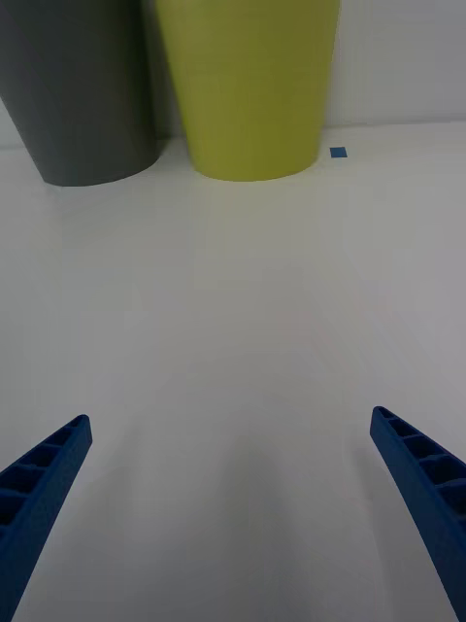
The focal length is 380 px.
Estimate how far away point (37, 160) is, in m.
0.452
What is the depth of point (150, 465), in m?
0.179
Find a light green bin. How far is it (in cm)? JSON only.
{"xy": [247, 88], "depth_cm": 35.7}
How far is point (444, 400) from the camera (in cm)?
19.1
